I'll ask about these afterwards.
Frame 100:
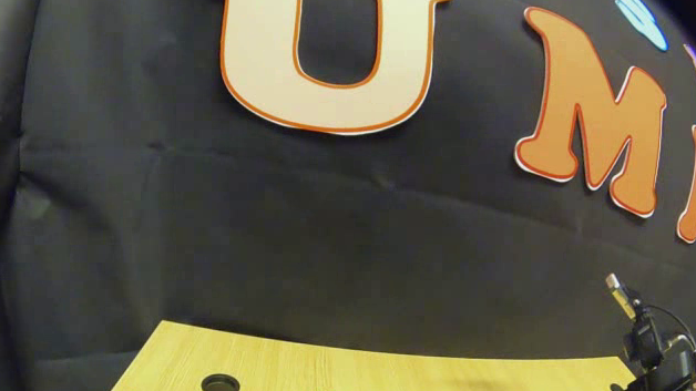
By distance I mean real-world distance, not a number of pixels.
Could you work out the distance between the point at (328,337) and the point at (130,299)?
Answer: ~34.3 centimeters
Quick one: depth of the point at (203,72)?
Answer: ~46.1 centimeters
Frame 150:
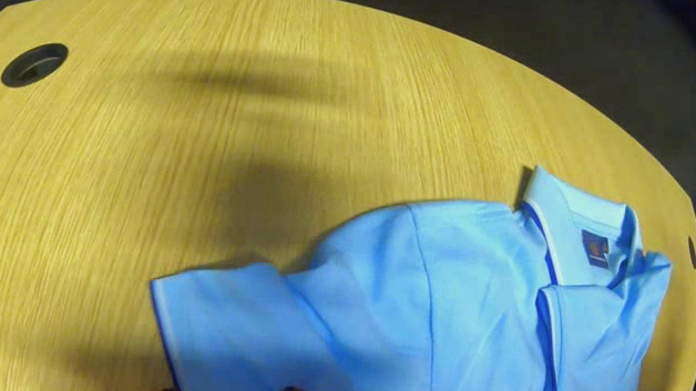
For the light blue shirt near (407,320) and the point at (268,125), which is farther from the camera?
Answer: the point at (268,125)
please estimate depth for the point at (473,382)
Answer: ~15.9 centimeters
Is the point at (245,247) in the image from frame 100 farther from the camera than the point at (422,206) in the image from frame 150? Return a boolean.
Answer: true
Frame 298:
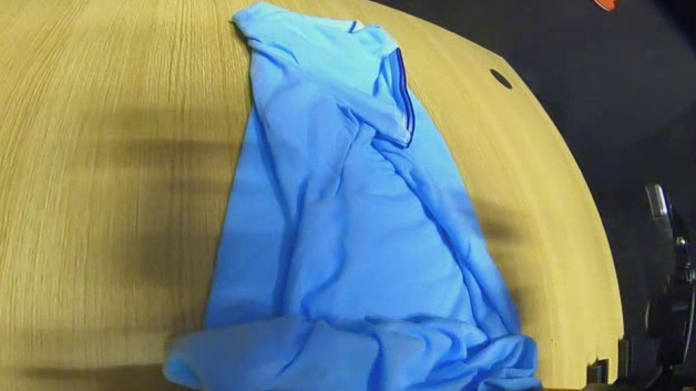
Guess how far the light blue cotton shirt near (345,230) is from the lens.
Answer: ~22.5 centimeters
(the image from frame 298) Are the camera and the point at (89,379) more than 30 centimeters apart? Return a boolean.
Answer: false
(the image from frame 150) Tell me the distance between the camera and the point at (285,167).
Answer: ~18.1 centimeters
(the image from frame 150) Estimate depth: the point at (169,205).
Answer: ~15.3 centimeters
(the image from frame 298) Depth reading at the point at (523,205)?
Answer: ~38.1 centimeters
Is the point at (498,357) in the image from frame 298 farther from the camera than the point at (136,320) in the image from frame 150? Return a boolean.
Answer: true
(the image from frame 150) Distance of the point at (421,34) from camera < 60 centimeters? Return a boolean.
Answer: true
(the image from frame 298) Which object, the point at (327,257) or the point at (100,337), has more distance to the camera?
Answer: the point at (327,257)
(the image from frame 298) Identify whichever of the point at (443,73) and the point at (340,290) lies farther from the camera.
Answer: the point at (443,73)
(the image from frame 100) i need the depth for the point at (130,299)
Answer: ~46.6 centimeters
